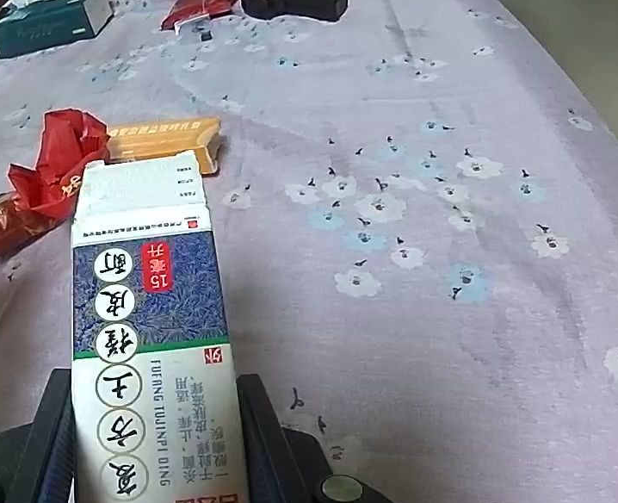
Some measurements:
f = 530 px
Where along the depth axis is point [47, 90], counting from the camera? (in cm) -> About 47.6cm from the camera.
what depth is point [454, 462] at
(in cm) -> It's 18.5cm away.
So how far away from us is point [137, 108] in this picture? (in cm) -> Approximately 41.4cm.
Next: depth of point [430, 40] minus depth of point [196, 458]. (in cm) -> Point [430, 40] is farther by 35.2cm.
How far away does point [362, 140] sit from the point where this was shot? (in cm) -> That's 34.3cm.
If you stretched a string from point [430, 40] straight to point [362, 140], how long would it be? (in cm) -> I get 17.8cm.
